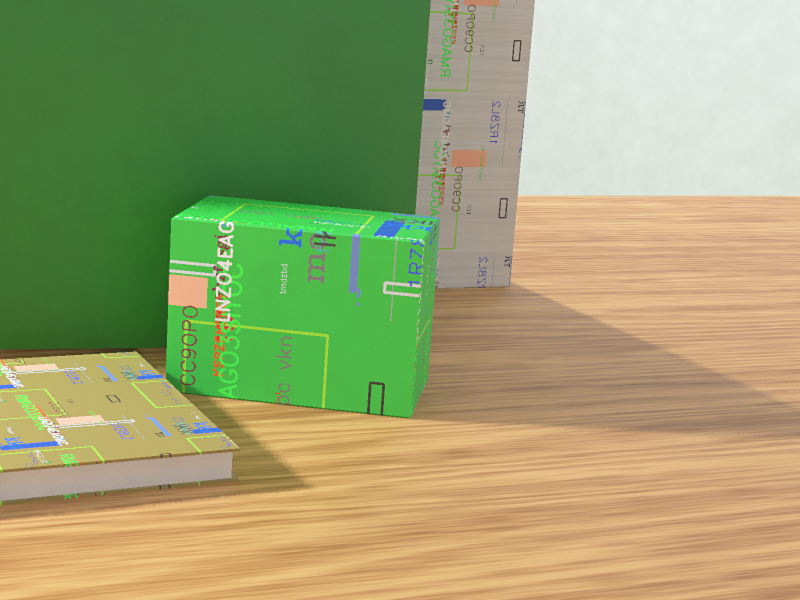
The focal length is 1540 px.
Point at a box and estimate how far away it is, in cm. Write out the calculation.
Pixel: (301, 305)
Edge pixels: (169, 293), (432, 318)
Apparent span = √((432 − 169)² + (318 − 293)²) = 264 px
Real span ≈ 10.3 cm
Depth = focal length × real span ÷ apparent span = 1540 × 10.3 ÷ 264 = 60.1 cm
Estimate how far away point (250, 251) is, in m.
0.58
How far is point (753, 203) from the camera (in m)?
1.15
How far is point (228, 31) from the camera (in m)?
0.62
